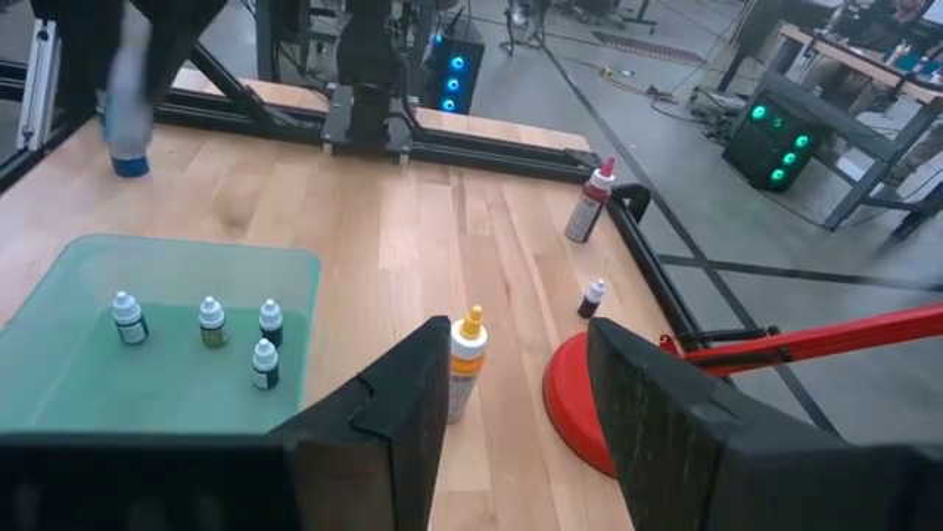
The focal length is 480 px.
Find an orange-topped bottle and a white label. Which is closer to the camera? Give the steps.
Orange-topped bottle: at (469, 334), depth ~ 34.1 cm
White label: at (587, 207), depth ~ 62.3 cm
Compare the depths: 34.1 < 62.3
Answer: orange-topped bottle
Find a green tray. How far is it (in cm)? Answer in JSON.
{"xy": [86, 384], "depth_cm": 35.0}
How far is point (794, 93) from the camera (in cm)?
345.0
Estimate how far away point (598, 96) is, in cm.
423.2
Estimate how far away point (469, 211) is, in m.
0.65
